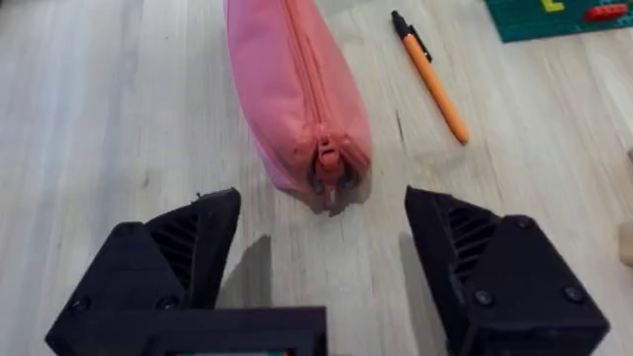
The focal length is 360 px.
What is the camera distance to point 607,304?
0.798ft

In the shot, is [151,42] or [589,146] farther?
[151,42]

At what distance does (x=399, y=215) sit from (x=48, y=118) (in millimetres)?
315

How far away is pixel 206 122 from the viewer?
0.313 meters

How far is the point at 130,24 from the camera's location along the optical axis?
36.2cm

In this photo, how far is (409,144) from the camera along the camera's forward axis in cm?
29.6

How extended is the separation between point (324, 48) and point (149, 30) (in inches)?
8.47

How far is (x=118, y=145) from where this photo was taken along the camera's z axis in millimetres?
307

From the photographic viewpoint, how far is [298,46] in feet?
0.776

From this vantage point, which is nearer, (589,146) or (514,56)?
(589,146)

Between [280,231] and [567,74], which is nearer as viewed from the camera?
[280,231]

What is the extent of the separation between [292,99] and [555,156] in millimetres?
215

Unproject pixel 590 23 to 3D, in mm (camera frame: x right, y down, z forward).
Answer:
(250, -139, 334)

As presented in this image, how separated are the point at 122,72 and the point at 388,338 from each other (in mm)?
323

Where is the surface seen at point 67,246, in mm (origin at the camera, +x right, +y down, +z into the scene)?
(-192, 56, 274)

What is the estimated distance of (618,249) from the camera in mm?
257

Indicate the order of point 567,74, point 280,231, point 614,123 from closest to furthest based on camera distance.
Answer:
point 280,231 < point 614,123 < point 567,74

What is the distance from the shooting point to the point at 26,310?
257 millimetres

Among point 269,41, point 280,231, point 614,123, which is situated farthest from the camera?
point 614,123

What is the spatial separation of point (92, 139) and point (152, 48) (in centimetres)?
10.4

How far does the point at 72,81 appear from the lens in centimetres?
33.6

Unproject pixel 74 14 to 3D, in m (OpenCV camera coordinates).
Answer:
(-0.252, -0.163, 0.370)

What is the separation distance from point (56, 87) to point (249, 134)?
7.56 inches
